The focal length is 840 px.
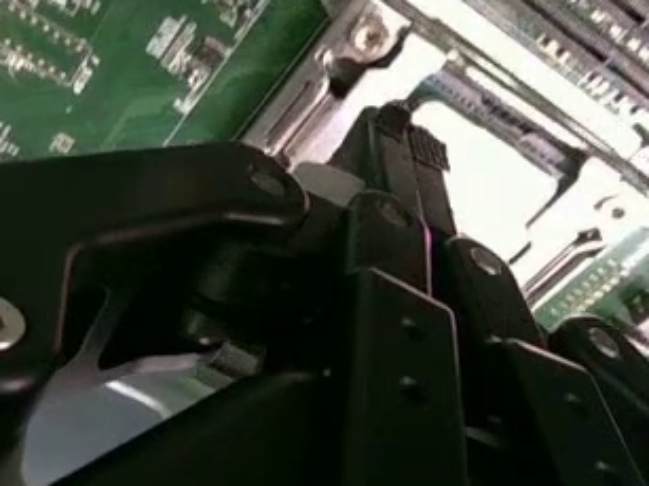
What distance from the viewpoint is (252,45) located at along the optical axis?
0.169 metres

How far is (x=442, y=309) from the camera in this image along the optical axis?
0.334 ft

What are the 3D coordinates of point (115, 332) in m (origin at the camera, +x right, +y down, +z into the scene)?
(-0.026, 0.011, 0.104)

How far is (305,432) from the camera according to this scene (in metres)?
0.084

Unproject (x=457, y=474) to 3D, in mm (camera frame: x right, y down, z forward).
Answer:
(12, 21, 77)

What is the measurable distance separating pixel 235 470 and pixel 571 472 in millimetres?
33

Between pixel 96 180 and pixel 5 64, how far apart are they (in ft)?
0.299

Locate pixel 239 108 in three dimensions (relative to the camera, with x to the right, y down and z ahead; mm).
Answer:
(-18, -29, 178)

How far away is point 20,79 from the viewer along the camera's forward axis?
175mm

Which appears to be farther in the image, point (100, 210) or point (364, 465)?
point (100, 210)

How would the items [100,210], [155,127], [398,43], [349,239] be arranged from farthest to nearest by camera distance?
[155,127] → [398,43] → [349,239] → [100,210]

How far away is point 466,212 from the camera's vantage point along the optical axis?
18.4 centimetres

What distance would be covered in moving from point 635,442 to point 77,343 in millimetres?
71

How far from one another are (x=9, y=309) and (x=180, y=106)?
108 millimetres

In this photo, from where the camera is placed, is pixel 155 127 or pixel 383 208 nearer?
pixel 383 208

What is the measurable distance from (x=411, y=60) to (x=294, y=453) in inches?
3.93

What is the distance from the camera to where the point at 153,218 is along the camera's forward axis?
0.096m

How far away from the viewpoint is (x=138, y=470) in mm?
72

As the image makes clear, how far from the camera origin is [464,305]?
0.117m

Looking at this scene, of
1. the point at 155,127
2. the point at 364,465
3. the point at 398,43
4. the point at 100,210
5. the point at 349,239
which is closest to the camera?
the point at 364,465

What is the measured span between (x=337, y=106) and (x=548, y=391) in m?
0.089

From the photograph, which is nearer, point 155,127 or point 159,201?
point 159,201

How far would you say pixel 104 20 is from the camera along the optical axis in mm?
167
